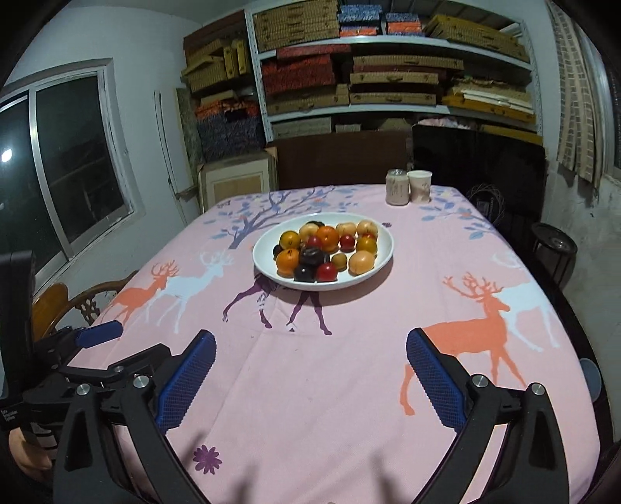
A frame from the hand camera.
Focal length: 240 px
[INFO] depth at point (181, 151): 1.44 m
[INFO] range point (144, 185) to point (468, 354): 1.73 m
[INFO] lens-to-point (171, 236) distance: 1.49 m
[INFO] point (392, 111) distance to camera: 1.21 m
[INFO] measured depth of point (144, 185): 1.21 m
